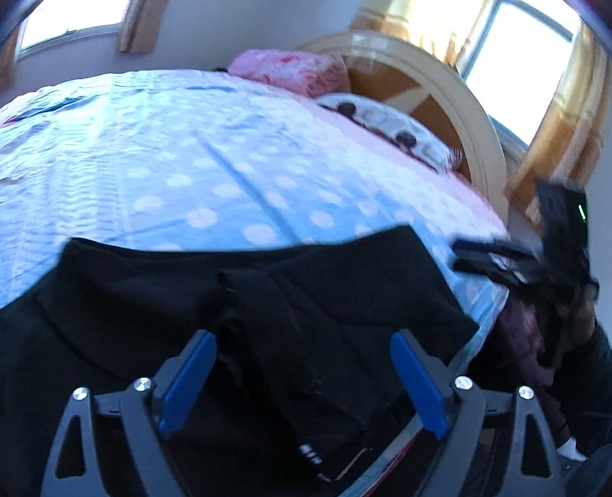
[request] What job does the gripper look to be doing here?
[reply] Handling or folding a black garment
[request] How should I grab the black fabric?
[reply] Pinch it gently by an edge or fold and lift slowly so it doesn't bunch up.
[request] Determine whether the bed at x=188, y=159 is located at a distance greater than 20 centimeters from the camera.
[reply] Yes
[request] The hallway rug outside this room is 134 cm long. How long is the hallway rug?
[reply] 134 cm
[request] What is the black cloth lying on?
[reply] The bed
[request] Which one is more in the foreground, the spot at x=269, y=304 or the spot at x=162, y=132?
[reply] spot at x=269, y=304
